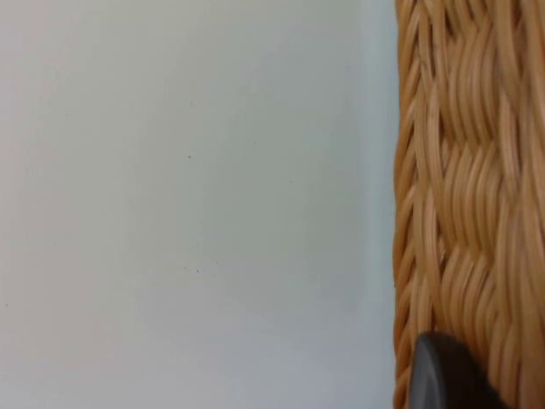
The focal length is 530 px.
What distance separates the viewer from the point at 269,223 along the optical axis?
11.57 inches

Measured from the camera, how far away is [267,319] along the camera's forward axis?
0.290 metres

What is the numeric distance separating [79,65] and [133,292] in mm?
111

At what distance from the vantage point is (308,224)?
0.305 m

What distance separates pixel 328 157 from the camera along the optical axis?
31.5cm

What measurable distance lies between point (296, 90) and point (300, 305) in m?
0.122

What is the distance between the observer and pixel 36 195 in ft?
0.797

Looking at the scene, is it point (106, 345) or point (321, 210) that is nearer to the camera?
point (106, 345)

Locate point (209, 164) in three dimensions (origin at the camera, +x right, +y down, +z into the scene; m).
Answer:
(-0.033, -0.021, 0.280)

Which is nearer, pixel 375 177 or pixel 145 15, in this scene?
pixel 145 15

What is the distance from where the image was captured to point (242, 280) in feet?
0.935

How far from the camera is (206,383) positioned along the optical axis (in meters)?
0.273

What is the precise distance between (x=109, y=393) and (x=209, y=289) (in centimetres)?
6.7

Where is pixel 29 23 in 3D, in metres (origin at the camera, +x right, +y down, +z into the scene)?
(-0.110, -0.082, 0.247)

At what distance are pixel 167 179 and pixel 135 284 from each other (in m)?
0.054

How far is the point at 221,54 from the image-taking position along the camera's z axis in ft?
0.945

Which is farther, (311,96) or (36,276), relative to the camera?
(311,96)

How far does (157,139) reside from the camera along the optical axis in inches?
10.61

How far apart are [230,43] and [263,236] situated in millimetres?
106

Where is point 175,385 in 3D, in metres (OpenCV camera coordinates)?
(-0.048, 0.090, 0.265)

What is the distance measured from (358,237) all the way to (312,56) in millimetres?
110
